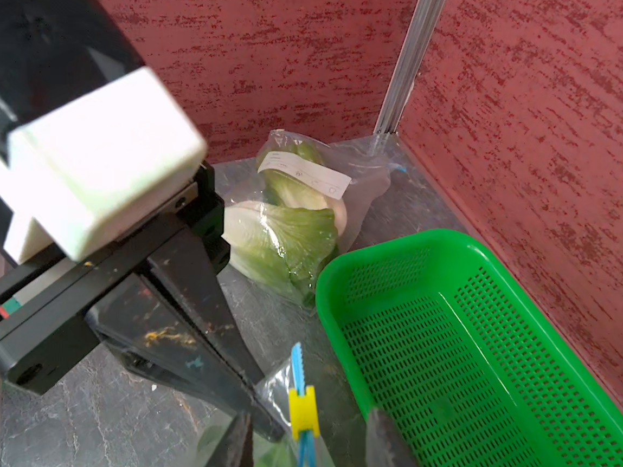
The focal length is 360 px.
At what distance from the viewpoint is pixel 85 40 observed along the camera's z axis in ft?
0.229

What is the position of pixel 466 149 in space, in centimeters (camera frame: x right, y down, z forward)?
(28.6, -14.6, 68.2)

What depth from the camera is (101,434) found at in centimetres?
39.3

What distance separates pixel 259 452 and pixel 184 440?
0.244 m

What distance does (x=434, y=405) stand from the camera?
1.528 ft

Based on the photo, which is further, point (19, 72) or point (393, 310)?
point (393, 310)

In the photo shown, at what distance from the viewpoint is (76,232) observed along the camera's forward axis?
0.227ft

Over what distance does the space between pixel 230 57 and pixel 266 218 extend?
27.6 centimetres

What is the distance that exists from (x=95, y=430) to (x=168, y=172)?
43.3 centimetres

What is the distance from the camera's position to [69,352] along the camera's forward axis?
0.421ft

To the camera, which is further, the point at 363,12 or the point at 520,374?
the point at 363,12

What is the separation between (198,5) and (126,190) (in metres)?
0.544

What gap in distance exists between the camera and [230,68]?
0.598m

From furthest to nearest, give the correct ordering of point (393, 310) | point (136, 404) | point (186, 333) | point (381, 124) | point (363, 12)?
point (381, 124)
point (363, 12)
point (393, 310)
point (136, 404)
point (186, 333)

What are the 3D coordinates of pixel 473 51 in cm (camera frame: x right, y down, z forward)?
(27.4, -28.9, 62.3)

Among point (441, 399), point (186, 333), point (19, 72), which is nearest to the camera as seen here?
point (19, 72)

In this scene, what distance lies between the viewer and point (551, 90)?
0.522 meters

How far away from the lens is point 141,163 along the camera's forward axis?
0.072m

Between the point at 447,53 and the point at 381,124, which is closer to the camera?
the point at 447,53

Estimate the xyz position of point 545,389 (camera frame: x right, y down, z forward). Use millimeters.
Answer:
(285, 177, 454)

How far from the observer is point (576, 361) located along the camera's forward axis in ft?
1.412

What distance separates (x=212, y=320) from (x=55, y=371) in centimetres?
6.5

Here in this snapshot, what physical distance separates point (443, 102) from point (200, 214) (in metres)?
0.659
